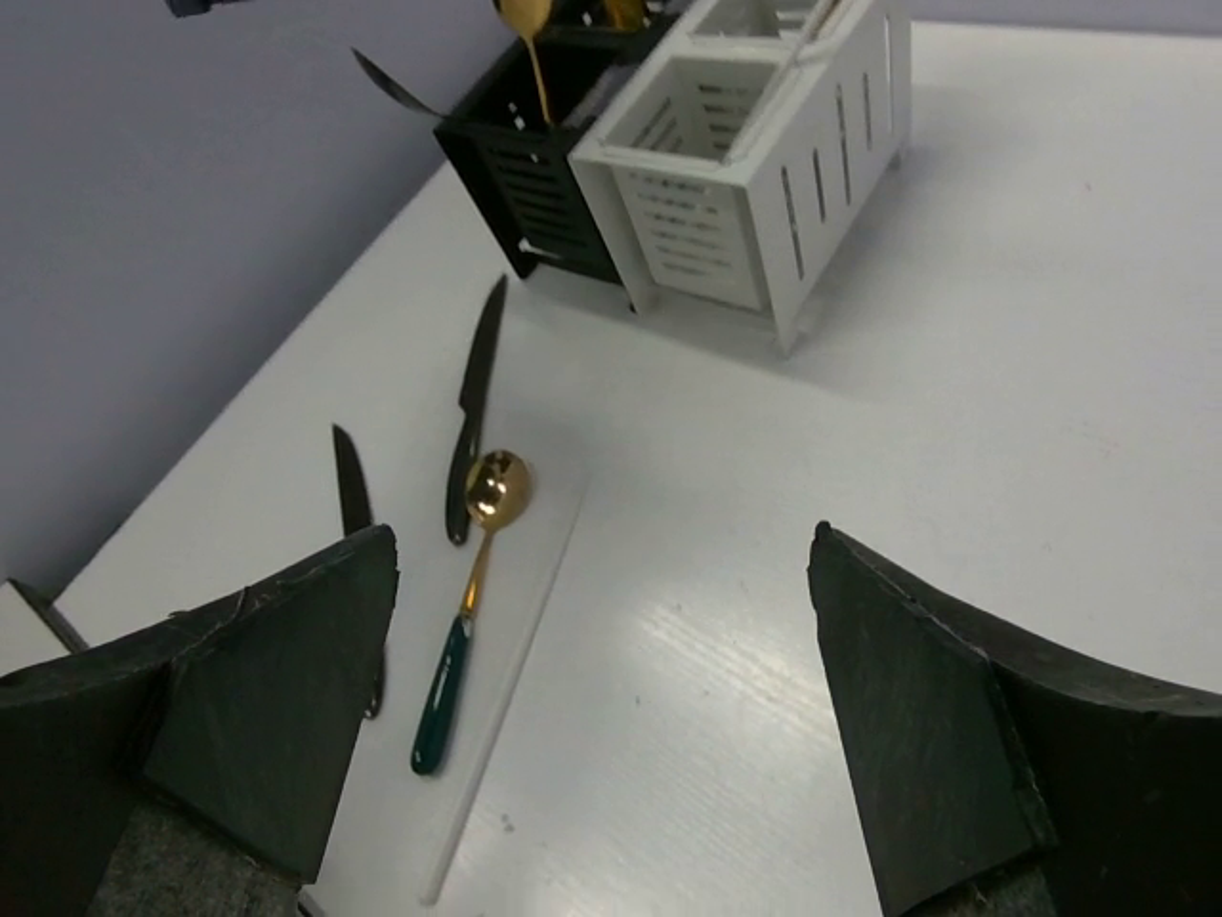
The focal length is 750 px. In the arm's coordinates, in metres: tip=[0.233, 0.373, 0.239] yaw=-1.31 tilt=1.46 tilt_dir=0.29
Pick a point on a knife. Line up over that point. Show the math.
Knife: pixel (472, 400)
Going straight down, the gripper lands at: (784, 765)
Error right in the picture ≈ -0.179 m
Error up in the picture ≈ 0.237 m
Picture right, in the arm's axes = (cos(yaw), sin(yaw)) = (cos(-1.31), sin(-1.31)) = (0.258, -0.966)
Picture up, in the arm's axes = (-sin(yaw), cos(yaw)) = (0.966, 0.258)
Move = error right * picture right + error up * picture up = -0.179 * (0.258, -0.966) + 0.237 * (0.966, 0.258) = (0.183, 0.234) m
New position = tip + move = (0.233, 0.373) + (0.183, 0.234) = (0.416, 0.607) m
Distance to move = sqrt(0.183^2 + 0.234^2) = 0.297 m
Lined up before moving (within 0.02 m)? 0.297 >= 0.02, so no
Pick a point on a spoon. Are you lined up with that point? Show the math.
Spoon: pixel (499, 478)
Going straight down, the gripper lands at: (784, 765)
Error right in the picture ≈ -0.144 m
Error up in the picture ≈ 0.162 m
Picture right, in the arm's axes = (cos(yaw), sin(yaw)) = (cos(-1.31), sin(-1.31)) = (0.258, -0.966)
Picture up, in the arm's axes = (-sin(yaw), cos(yaw)) = (0.966, 0.258)
Move = error right * picture right + error up * picture up = -0.144 * (0.258, -0.966) + 0.162 * (0.966, 0.258) = (0.119, 0.181) m
New position = tip + move = (0.233, 0.373) + (0.119, 0.181) = (0.352, 0.554) m
Distance to move = sqrt(0.119^2 + 0.181^2) = 0.217 m
Lined up (within 0.02 m)? 0.217 >= 0.02, so no
